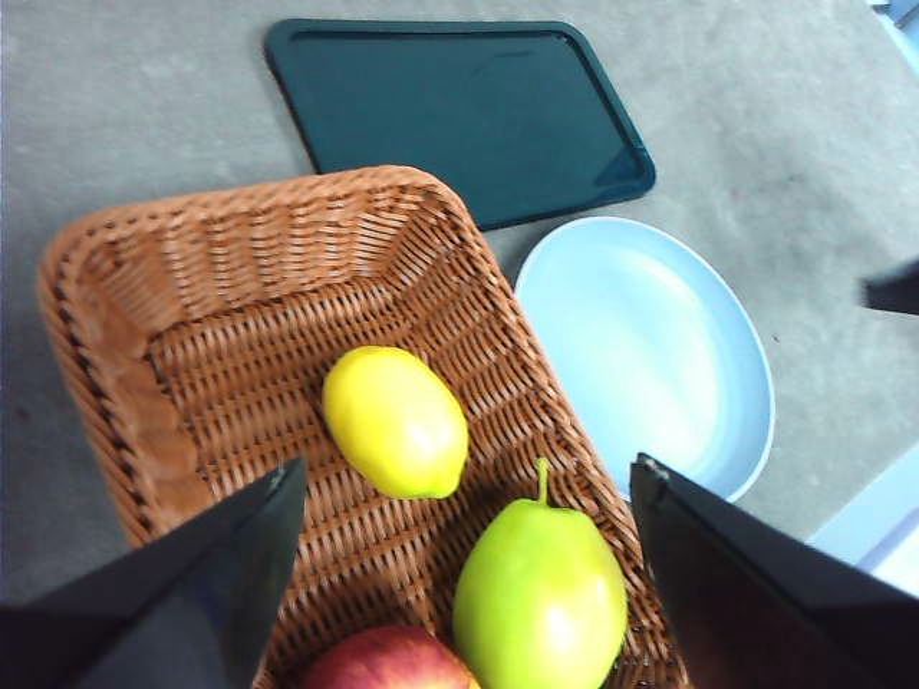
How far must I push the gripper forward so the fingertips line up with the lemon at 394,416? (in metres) 0.138 m
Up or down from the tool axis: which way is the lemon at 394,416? down
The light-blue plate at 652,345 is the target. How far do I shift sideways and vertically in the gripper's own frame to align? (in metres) right by 0.126 m and down by 0.086 m
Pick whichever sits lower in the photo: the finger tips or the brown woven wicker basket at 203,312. the finger tips
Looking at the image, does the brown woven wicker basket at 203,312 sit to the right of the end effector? no
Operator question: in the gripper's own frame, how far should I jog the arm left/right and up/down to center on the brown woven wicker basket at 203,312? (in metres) left by 0.130 m and down by 0.024 m
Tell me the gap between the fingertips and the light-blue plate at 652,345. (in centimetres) 34.4 cm
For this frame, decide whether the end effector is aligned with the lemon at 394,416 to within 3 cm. no
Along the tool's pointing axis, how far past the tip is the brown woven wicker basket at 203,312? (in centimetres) 18.8 cm
